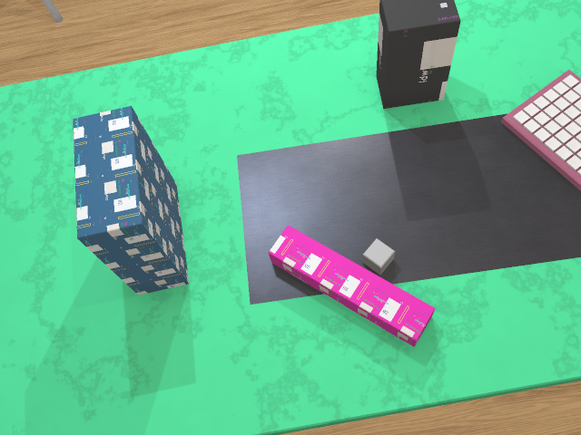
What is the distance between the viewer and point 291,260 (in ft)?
2.42

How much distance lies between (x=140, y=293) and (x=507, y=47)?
0.65 m

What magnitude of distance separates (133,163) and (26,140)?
0.36m

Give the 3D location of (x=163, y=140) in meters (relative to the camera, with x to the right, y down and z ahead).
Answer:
(-0.190, -0.115, 0.878)

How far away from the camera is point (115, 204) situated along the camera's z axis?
0.62 meters

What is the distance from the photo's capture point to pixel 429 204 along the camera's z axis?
0.79 meters

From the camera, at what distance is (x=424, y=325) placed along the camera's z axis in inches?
26.93

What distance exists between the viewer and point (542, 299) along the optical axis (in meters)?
0.72

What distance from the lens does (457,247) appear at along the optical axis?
2.490ft

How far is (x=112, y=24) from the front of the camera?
2.03 metres

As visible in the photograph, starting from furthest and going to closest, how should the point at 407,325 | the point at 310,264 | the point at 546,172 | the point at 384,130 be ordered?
the point at 384,130
the point at 546,172
the point at 310,264
the point at 407,325

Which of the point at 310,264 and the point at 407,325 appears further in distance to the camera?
the point at 310,264

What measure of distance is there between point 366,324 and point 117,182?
1.122 ft

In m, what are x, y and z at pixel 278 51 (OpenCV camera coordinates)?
(-0.019, -0.264, 0.931)

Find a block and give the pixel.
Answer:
(378, 256)

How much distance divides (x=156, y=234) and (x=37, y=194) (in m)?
0.30

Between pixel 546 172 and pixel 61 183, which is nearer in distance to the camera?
pixel 546 172

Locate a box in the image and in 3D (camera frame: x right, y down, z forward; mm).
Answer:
(351, 285), at (75, 83, 714)

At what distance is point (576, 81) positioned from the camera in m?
0.83
